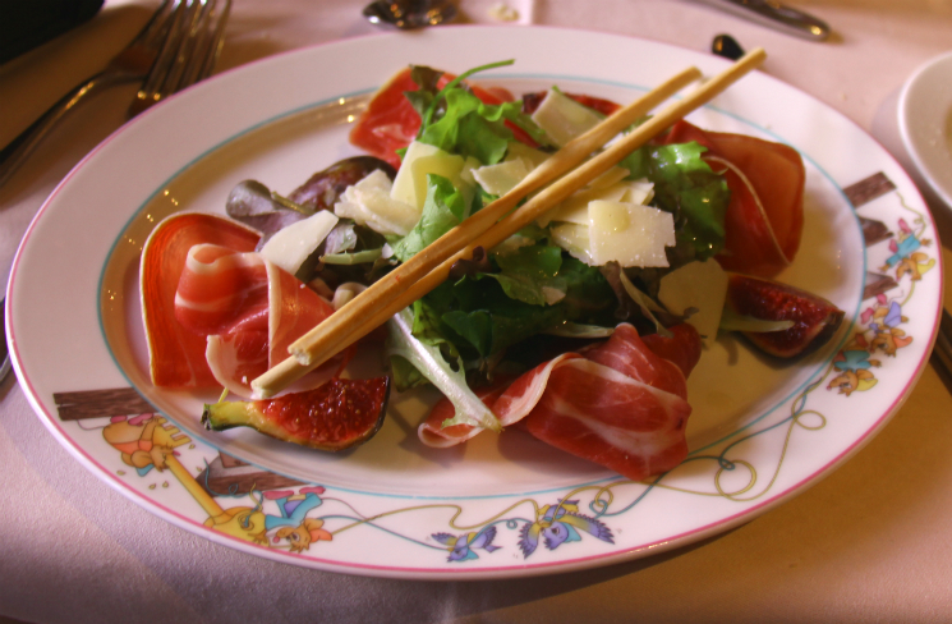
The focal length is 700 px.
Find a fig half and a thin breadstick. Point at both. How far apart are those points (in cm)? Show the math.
Fig half: at (311, 414), depth: about 21.2 cm
Thin breadstick: at (490, 225), depth: about 22.5 cm
Gap in the image plane: about 8.0 cm
Depth gap = 22.5 - 21.2 = 1.3 cm
Straight-line distance = sqrt(gap in the image plane^2 + depth gap^2) = sqrt(8.0^2 + 1.3^2) = 8.1 cm
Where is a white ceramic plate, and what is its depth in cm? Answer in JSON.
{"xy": [487, 475], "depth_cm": 21.1}
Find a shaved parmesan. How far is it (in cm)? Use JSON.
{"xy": [629, 233], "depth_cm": 22.7}
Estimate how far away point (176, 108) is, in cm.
30.0
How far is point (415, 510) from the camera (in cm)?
19.4
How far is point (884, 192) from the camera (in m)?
0.27
